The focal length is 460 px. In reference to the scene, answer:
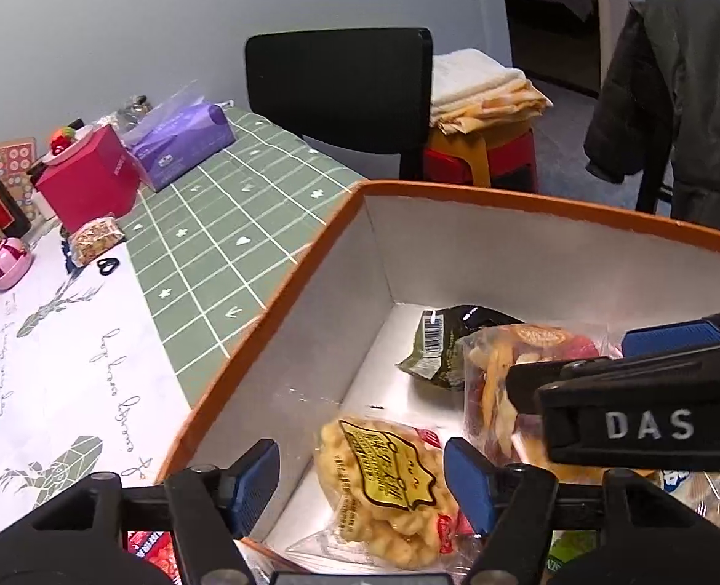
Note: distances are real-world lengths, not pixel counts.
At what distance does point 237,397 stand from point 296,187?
0.360 metres

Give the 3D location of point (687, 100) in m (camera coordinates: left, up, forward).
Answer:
(-0.392, 0.246, 0.417)

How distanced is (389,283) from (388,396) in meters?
0.086

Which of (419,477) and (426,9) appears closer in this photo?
(419,477)

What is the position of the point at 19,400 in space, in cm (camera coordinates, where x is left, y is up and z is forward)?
(38.7, -11.1, 40.4)

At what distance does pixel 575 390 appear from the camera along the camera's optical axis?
0.090 m

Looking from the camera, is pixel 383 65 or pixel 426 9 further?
pixel 426 9

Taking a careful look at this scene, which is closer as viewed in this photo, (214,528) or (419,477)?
(214,528)

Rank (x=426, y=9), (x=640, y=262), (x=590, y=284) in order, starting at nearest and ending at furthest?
(x=640, y=262) → (x=590, y=284) → (x=426, y=9)

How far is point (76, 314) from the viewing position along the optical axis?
47.8 cm

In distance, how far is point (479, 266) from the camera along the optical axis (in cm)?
29.2

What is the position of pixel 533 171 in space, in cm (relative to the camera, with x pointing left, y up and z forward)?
(-40.5, 29.3, 100.7)

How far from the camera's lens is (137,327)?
428 mm

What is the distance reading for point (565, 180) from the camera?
1.583 meters

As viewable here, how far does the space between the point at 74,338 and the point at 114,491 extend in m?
0.459

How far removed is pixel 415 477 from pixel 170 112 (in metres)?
0.649

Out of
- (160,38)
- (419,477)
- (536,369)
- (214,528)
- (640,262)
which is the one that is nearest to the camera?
(214,528)

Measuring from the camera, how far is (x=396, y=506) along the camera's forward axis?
18.2 centimetres

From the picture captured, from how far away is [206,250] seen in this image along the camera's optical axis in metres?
0.489

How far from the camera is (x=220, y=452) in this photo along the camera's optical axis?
0.203 meters

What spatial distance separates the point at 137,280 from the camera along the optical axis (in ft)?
1.602

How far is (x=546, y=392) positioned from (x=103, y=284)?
544 mm

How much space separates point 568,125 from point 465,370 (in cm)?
203.6
